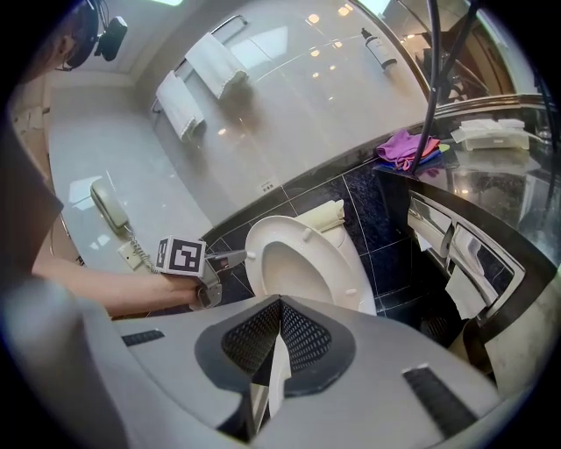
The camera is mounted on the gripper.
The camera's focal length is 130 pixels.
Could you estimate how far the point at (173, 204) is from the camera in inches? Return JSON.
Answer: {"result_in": 20.7}
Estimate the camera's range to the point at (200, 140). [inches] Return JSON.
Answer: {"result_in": 18.6}
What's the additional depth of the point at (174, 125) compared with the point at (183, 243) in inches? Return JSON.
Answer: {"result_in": 6.7}
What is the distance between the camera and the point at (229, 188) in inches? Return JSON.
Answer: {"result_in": 22.3}
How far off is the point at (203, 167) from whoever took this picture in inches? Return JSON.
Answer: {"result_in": 21.0}
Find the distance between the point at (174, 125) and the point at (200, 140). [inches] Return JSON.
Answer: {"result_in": 5.1}
